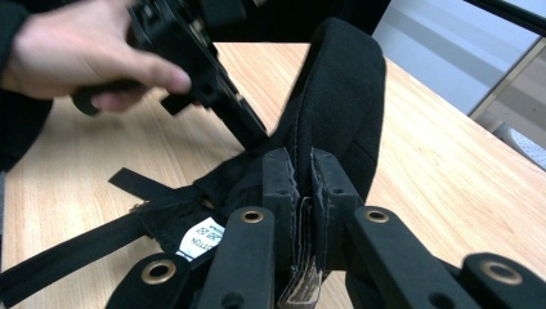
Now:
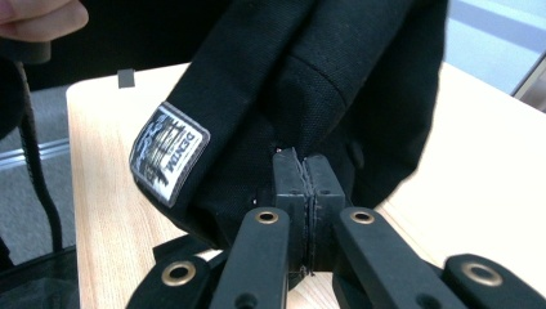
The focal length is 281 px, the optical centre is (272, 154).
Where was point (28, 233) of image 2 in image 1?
out of view
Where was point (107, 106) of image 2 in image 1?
hidden
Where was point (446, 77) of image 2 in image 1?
[420, 95]
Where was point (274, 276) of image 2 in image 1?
on the gripper
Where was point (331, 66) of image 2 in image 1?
moved
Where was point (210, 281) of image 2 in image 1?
on the gripper
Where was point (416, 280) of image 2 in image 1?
on the gripper
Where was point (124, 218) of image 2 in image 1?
[72, 208]
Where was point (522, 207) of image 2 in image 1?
[485, 227]
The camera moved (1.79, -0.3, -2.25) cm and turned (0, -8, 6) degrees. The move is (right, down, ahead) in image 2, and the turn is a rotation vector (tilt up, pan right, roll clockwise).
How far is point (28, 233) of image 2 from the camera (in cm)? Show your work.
Match in image 1: out of view, so can't triangulate
Depth ≈ 92.6 cm
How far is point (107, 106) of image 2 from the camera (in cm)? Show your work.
Match in image 1: hidden, so can't triangulate
Depth ≈ 34.8 cm
